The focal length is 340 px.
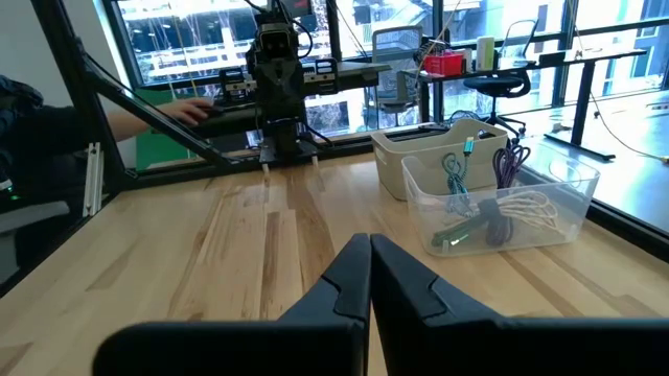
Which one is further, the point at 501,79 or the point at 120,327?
the point at 501,79

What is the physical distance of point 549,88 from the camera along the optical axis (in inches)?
153.81

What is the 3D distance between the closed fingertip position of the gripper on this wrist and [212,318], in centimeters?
28.8

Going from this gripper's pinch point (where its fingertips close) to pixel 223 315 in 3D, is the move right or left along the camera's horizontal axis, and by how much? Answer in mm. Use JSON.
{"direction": "left", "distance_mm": 129}

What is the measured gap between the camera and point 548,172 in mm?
438

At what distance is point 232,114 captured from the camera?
1.017 m

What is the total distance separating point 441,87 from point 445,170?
2.345m

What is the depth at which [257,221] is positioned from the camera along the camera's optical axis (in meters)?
0.515

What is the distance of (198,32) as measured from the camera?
317.8 centimetres

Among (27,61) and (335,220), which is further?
(27,61)

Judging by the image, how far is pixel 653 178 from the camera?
2274 millimetres

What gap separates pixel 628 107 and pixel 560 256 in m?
4.487

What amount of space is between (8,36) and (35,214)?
247.3 cm

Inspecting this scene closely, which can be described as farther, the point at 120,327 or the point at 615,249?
the point at 615,249

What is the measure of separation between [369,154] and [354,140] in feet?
0.220

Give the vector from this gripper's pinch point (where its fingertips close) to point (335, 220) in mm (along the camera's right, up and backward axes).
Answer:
(-19, -29, -383)

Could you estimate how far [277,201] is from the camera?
0.580 metres

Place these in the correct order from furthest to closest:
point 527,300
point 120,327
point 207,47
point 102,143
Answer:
point 207,47 > point 102,143 > point 120,327 > point 527,300

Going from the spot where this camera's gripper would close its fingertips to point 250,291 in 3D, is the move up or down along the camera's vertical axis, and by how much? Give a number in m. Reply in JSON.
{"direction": "down", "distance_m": 0.094}

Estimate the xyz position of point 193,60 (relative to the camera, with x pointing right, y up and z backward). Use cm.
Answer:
(-142.1, 123.5, -325.0)

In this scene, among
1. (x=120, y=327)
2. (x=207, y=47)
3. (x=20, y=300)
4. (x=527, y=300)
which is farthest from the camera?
(x=207, y=47)

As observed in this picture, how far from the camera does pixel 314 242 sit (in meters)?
0.445

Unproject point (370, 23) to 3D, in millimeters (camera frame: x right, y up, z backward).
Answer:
(285, 1596, -3274)

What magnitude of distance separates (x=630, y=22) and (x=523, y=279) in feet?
16.546

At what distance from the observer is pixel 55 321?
35.5cm

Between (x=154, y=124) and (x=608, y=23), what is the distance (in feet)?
16.427

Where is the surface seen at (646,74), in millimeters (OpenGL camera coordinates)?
(3467, 1287, -3815)
